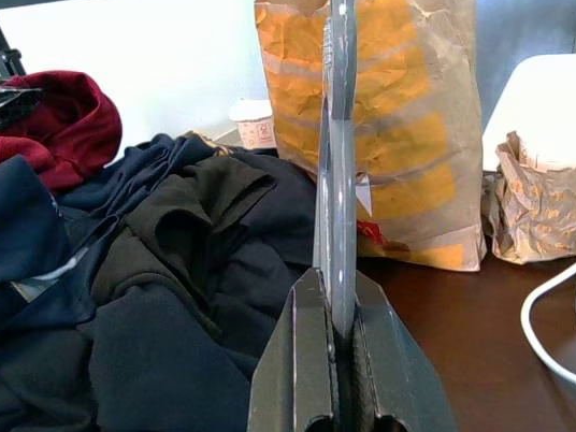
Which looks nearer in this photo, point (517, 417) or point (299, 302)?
point (299, 302)

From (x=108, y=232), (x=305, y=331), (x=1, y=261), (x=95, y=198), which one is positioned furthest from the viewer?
(x=95, y=198)

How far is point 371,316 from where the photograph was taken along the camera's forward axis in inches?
3.07

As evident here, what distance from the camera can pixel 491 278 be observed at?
414 millimetres

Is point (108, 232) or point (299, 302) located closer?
point (299, 302)

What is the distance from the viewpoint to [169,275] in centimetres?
24.5

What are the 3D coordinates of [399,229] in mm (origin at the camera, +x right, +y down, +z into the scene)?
(104, 12, 399)

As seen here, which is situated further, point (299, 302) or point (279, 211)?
point (279, 211)

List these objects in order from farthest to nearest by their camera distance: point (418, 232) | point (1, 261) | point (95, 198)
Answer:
1. point (418, 232)
2. point (95, 198)
3. point (1, 261)

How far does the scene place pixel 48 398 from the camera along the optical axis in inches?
9.16

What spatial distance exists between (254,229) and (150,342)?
0.12 m

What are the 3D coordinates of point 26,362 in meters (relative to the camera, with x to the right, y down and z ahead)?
(-0.146, 0.082, 0.242)

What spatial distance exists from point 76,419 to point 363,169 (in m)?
0.27

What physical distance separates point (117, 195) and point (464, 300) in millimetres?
313

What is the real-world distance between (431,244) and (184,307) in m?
0.26

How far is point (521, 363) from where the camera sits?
1.067 feet

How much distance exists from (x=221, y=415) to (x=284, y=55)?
0.26 metres

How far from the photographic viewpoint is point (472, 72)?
0.39 meters

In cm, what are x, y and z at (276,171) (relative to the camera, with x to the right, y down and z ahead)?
(-0.9, -3.9, 37.2)

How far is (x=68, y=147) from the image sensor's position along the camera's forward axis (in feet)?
1.15

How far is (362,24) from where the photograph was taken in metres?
0.31

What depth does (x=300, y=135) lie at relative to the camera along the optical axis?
1.256ft

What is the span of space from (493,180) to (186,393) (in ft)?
1.16
